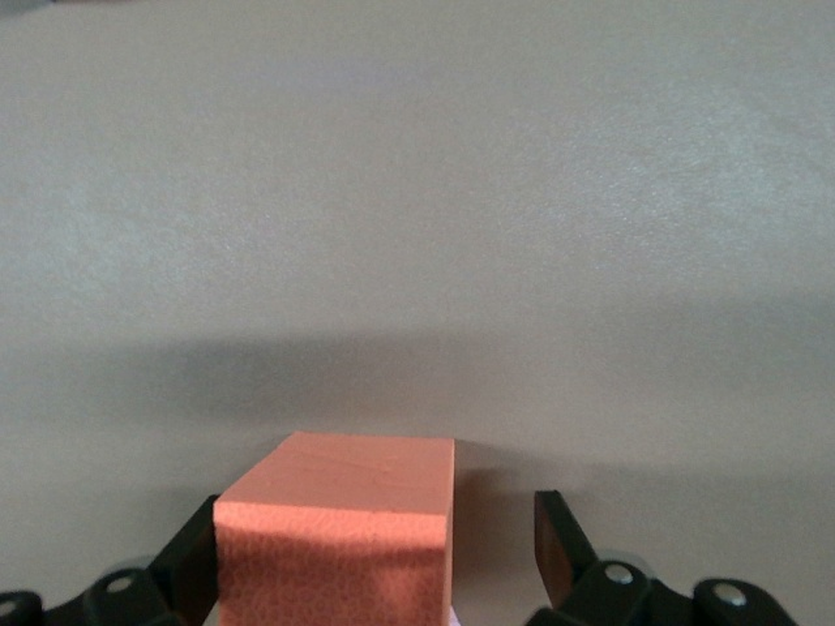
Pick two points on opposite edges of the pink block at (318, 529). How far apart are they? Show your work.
True size ~ 5.8 cm
Opposite edges: (215, 529), (450, 529)
Size in pixels = 450 - 215 = 235 px
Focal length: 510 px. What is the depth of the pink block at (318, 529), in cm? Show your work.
Distance = focal length * true size / size in pixels = 510 * 5.8 / 235 = 12.6 cm
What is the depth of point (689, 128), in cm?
16.5
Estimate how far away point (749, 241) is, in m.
0.166
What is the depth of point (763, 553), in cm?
17.3
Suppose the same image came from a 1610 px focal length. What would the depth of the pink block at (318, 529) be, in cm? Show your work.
Distance = focal length * true size / size in pixels = 1610 * 5.8 / 235 = 39.7 cm
